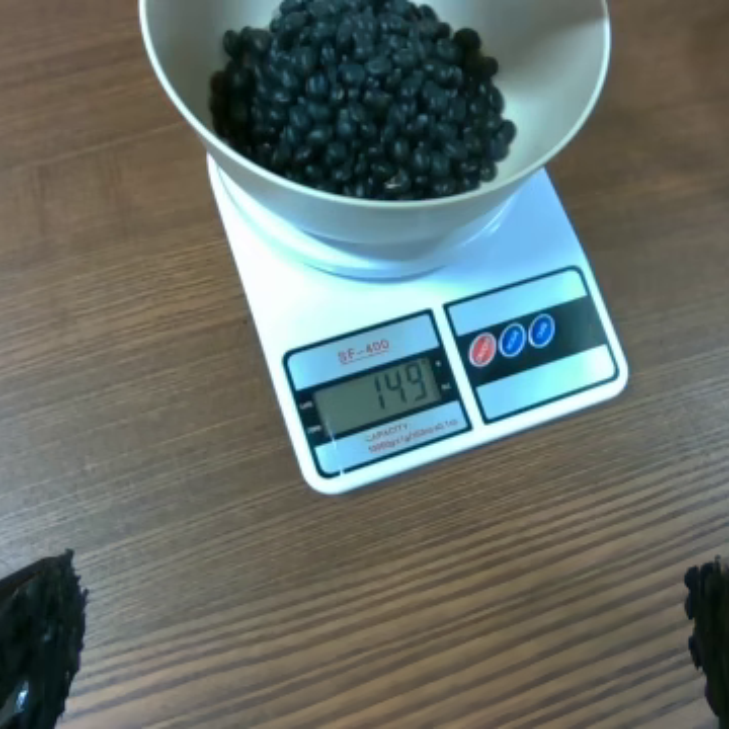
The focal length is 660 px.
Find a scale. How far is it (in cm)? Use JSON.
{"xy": [438, 345], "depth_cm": 28.6}
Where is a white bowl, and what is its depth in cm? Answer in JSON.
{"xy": [547, 39], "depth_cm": 27.5}
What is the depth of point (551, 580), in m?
0.283
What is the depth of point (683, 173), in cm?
35.0
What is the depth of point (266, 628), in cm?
26.5
